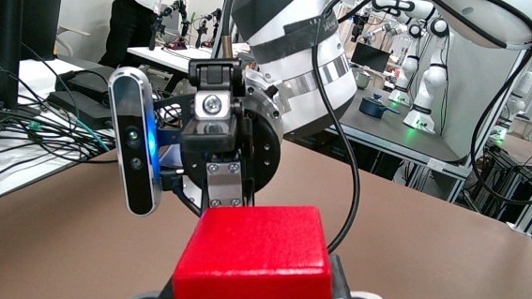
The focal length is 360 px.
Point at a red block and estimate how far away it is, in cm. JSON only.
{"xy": [252, 281], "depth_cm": 10.9}
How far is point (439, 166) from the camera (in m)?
1.776
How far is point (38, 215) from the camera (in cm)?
56.6
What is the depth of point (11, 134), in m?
0.733
